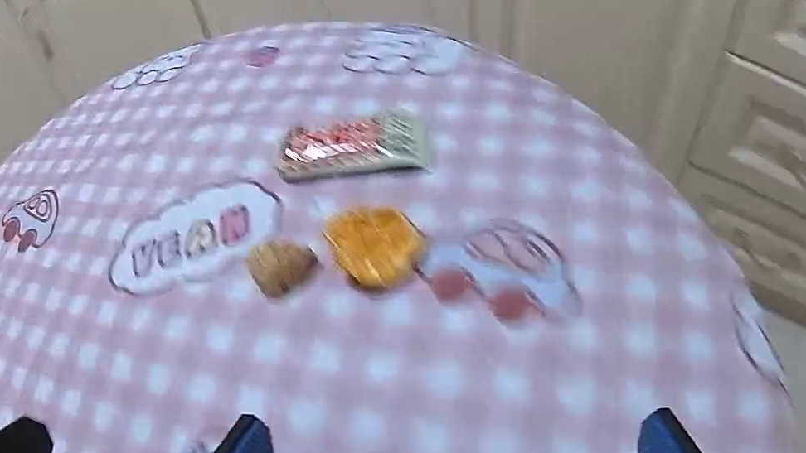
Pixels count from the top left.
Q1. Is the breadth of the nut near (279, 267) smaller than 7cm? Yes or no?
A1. yes

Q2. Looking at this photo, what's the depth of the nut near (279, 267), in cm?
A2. about 21.6cm

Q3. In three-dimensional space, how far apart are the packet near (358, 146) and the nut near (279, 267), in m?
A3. about 0.071m

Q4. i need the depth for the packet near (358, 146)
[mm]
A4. about 240mm

